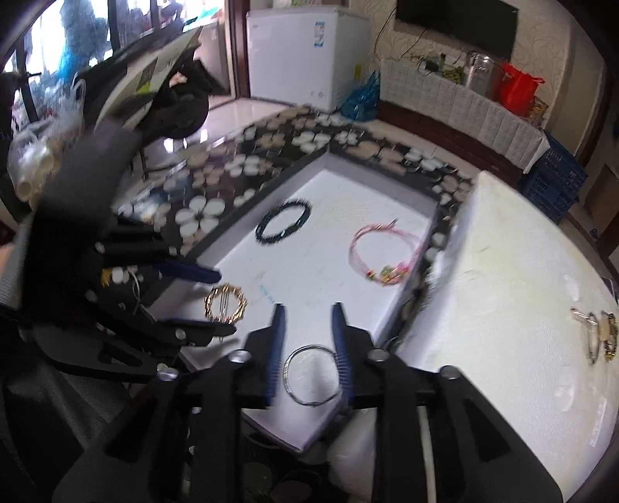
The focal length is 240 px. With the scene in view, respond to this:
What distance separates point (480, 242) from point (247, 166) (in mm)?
314

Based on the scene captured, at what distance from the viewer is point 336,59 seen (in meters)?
1.146

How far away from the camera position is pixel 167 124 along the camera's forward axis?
97.7cm

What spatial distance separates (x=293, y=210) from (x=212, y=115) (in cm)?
186.6

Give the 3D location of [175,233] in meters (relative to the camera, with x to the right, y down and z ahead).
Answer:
(-0.156, -0.025, 0.256)

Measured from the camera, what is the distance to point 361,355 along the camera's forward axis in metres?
0.080

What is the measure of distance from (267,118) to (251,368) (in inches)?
19.63

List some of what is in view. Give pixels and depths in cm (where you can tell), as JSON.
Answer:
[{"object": "bangle", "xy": [312, 372]}, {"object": "white foam block", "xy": [503, 289], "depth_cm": 11.0}]

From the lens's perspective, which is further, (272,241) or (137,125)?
(137,125)

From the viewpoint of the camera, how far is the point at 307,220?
26.3cm

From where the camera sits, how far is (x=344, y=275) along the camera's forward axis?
223 millimetres

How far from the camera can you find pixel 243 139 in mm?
386

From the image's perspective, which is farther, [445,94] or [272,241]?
[445,94]

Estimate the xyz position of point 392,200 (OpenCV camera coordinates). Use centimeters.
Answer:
(11.3, -7.0, 29.0)

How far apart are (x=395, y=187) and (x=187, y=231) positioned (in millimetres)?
261

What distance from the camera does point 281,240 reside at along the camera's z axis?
24.5 centimetres

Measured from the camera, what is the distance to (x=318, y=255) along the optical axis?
9.26 inches
